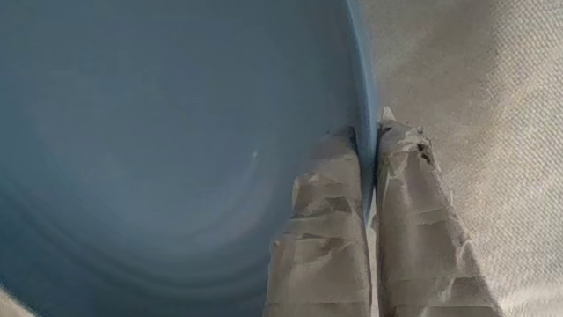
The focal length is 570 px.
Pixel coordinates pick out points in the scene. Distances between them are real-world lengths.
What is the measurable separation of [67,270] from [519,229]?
0.161 metres

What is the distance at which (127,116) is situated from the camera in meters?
0.195

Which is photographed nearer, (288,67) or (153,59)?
(288,67)

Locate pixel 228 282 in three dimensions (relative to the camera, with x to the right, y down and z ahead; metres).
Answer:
(-0.018, 0.042, 0.193)

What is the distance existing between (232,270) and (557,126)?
0.115 m

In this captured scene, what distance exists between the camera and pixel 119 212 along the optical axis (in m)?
0.212

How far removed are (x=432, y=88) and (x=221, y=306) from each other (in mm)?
108

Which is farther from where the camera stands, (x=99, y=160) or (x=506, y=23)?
(x=99, y=160)

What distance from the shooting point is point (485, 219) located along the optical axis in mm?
136

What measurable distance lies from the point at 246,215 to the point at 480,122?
0.087m

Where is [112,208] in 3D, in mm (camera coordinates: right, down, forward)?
(-62, 18, 213)

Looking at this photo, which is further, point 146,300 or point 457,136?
point 146,300

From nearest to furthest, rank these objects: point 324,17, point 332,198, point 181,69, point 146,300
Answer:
1. point 332,198
2. point 324,17
3. point 181,69
4. point 146,300

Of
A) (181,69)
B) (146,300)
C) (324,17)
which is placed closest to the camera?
(324,17)

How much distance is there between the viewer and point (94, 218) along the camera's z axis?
216mm

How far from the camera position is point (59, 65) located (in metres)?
0.198

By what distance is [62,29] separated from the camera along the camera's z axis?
7.48 inches

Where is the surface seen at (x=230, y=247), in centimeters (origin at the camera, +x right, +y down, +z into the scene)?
(-1.7, 3.0, 19.2)

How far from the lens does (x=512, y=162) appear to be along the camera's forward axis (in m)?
0.126

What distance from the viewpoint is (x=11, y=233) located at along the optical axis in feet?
0.713

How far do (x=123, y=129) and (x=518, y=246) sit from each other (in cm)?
13.2

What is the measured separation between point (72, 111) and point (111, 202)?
0.035 meters

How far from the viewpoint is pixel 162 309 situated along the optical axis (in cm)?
20.3
